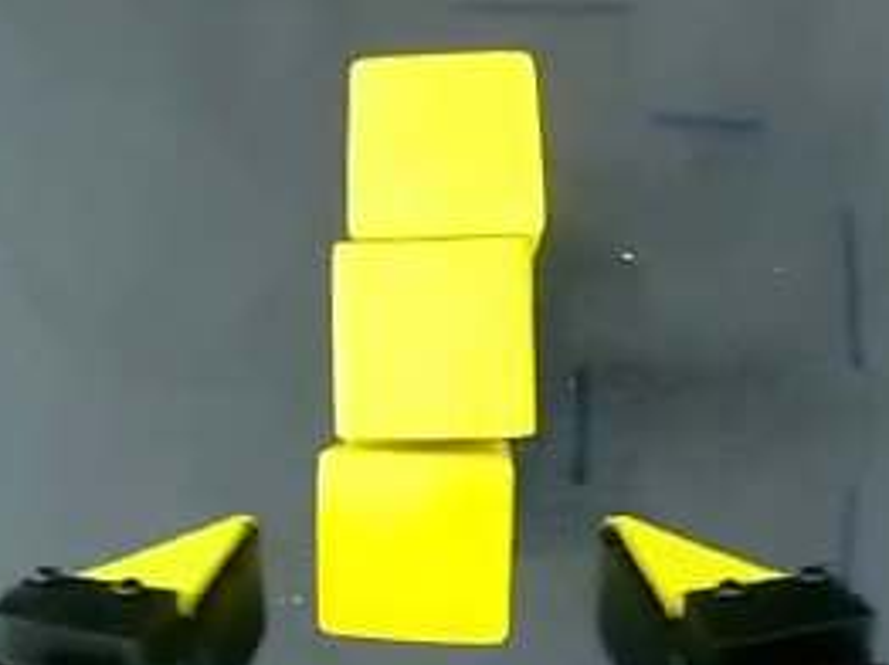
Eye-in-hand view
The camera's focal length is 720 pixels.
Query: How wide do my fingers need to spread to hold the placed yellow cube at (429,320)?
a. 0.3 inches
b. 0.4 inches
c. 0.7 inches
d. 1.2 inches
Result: d
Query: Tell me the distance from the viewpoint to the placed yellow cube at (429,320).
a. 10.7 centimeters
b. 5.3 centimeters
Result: a
